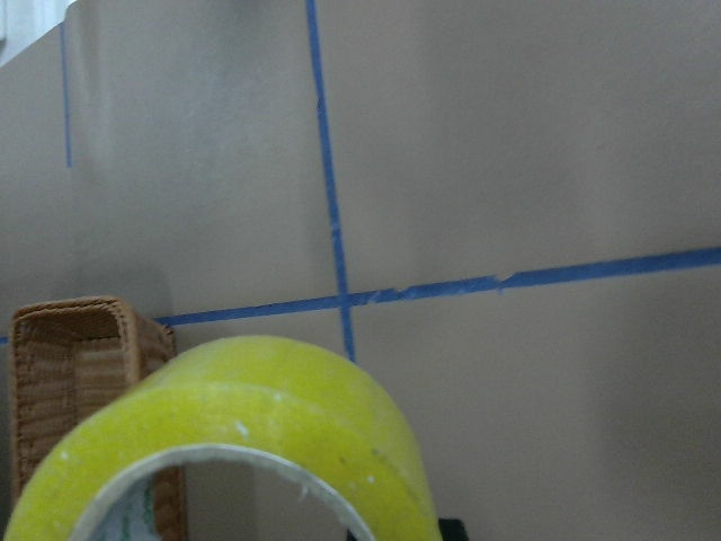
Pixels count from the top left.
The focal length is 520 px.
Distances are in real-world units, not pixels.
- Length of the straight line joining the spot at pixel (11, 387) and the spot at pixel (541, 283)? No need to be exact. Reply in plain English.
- Somewhere around 588 mm.
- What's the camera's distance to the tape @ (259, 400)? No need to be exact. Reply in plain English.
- About 108 mm from the camera.
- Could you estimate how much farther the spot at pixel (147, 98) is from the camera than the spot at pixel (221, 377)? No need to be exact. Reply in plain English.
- 459 mm farther.
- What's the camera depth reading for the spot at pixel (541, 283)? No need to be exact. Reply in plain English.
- Somewhere near 335 mm.
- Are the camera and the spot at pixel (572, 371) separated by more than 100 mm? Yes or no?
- yes
